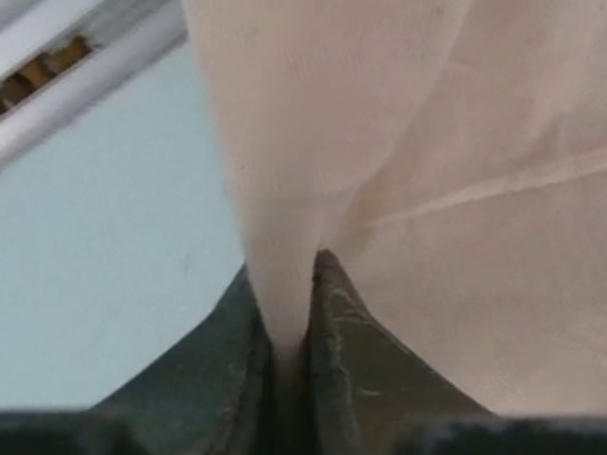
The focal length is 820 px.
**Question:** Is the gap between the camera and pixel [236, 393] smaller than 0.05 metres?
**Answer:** no

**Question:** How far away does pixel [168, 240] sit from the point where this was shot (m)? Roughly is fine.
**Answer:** 0.20 metres

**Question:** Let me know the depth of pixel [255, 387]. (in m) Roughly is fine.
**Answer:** 0.09 metres

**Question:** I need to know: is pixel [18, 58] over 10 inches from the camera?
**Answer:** no

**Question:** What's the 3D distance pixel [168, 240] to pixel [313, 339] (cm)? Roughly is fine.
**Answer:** 10 centimetres

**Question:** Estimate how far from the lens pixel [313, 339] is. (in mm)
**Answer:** 102 millimetres

